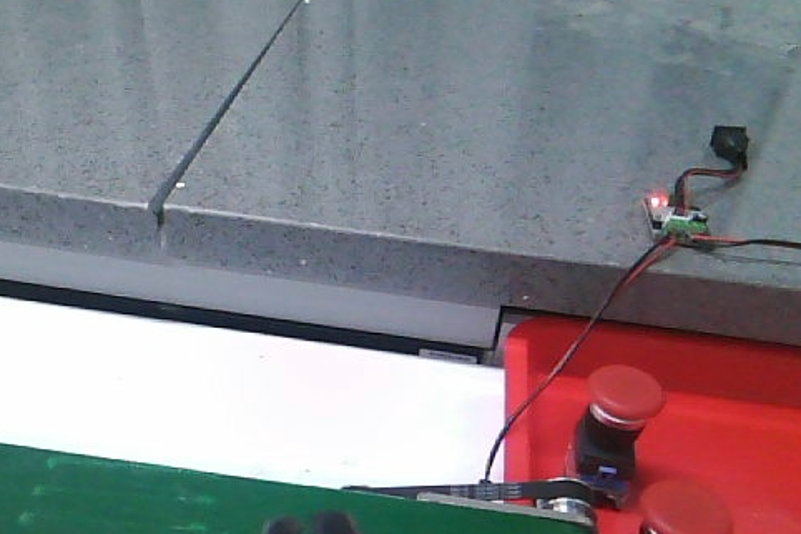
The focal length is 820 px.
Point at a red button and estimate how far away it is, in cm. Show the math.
Position in the image: (627, 413)
Edges: (589, 397), (663, 397)
Size in pixels = 663 - 589 = 74 px
True size ≈ 3.5 cm
Depth = focal length · true size / size in pixels = 820 · 3.5 / 74 = 38.8 cm
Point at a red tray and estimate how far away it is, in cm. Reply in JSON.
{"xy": [776, 428], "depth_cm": 50.3}
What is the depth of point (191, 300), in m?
0.571
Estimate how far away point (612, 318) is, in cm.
49.3
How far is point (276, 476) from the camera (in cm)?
46.6
